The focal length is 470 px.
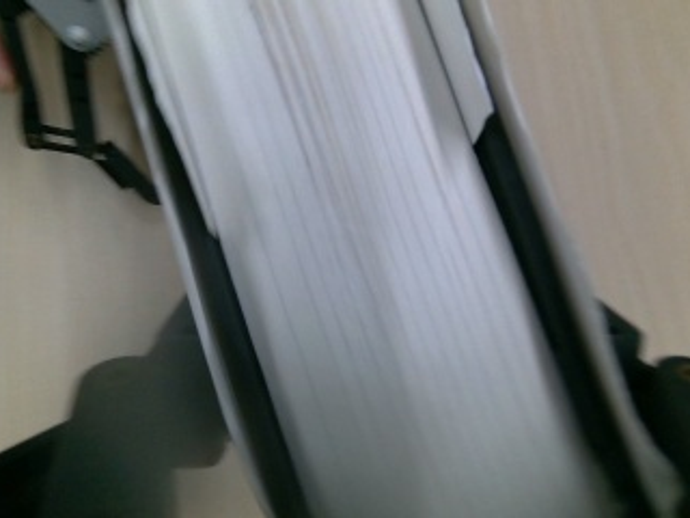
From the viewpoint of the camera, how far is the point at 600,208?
0.930 ft

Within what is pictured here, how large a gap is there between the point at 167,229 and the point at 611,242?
260mm

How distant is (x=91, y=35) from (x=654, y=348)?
1.081ft

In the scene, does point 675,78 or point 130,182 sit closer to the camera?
point 130,182

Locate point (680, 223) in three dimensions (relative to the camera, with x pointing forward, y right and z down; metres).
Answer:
(0.284, 0.201, -0.021)

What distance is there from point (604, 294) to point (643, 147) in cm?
9.7

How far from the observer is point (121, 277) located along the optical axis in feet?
0.854

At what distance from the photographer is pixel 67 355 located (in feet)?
0.822

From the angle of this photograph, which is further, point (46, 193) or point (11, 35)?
point (46, 193)

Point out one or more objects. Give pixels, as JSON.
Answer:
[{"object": "cover", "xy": [527, 162]}, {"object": "page block", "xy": [384, 283]}]

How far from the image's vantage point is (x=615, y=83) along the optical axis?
0.299 meters

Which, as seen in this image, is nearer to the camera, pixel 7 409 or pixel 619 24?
pixel 7 409

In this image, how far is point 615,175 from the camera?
288 mm

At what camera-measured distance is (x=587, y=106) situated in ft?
0.971

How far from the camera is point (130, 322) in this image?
0.256 metres

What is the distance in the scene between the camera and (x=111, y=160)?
0.230m

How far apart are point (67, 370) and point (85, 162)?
11.8 cm

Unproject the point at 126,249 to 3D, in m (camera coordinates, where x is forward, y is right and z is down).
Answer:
(0.263, -0.125, -0.006)
